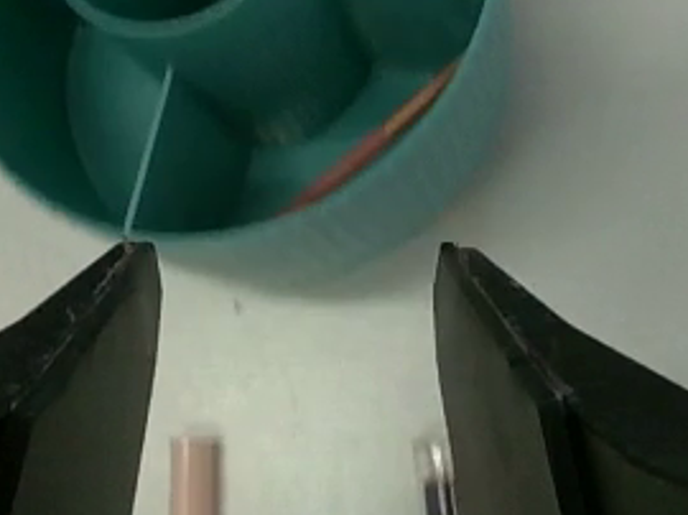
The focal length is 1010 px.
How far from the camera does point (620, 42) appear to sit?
0.31m

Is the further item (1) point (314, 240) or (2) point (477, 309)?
(1) point (314, 240)

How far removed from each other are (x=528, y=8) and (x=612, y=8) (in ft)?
0.09

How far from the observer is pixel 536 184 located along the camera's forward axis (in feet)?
1.02

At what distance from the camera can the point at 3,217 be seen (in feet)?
1.13

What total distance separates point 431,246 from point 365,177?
0.08m

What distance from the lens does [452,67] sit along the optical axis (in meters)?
0.28

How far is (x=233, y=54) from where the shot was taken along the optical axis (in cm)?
24.8

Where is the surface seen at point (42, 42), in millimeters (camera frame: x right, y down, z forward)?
(-94, -67, 303)

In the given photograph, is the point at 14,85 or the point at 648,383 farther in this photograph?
the point at 14,85

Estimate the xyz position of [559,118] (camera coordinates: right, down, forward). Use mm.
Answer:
(66, -43, 311)

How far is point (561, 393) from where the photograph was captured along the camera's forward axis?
0.09m

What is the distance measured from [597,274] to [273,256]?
0.10 m

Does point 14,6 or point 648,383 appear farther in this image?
point 14,6

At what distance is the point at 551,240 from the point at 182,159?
0.12 meters

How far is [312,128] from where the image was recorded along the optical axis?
0.998 ft

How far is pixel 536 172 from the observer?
1.017 ft
